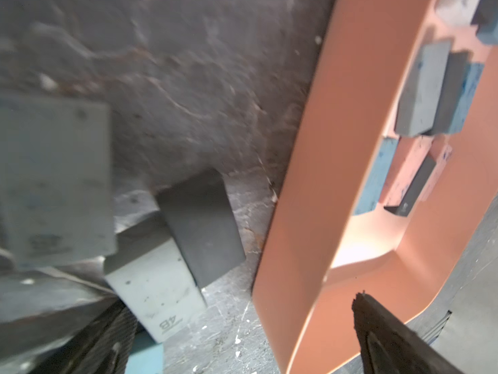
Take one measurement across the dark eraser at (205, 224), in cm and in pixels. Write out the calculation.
Physical size ≈ 4.3 cm
Edges: (183, 180), (229, 270)
Apparent size = √((229 - 183)² + (270 - 180)²) = 101 px
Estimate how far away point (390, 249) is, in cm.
20.7
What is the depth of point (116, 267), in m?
0.075
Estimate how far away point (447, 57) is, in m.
0.123
